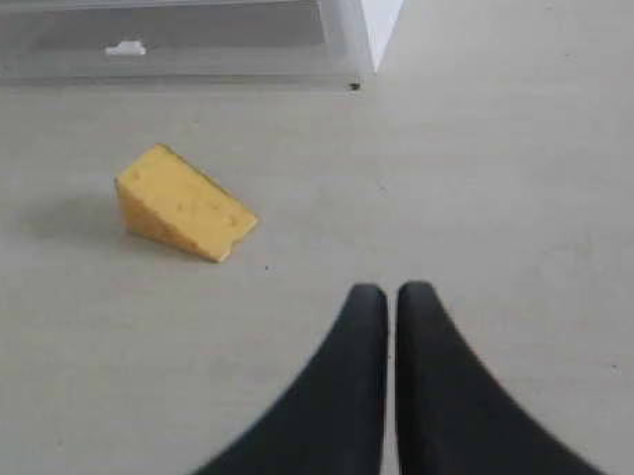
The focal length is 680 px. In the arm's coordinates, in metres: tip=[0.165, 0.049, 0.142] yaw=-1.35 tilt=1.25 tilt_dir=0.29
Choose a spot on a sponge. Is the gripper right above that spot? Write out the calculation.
Sponge: at (184, 204)
Where the gripper would land: below the image
Error right in the image ~ -0.135 m
Error up in the image ~ 0.188 m
Image right, in the arm's axes = (cos(yaw), sin(yaw)) = (cos(-1.35), sin(-1.35)) = (0.219, -0.976)
Image up, in the arm's axes = (-sin(yaw), cos(yaw)) = (0.976, 0.219)
Move = error right * image right + error up * image up = -0.135 * (0.219, -0.976) + 0.188 * (0.976, 0.219) = (0.154, 0.173) m
New position = tip + move = (0.165, 0.049) + (0.154, 0.173) = (0.319, 0.222) m
Length of the move = sqrt(0.154**2 + 0.173**2) = 0.232 m
Lined up (within 0.02 m)? 0.232 >= 0.02, so no
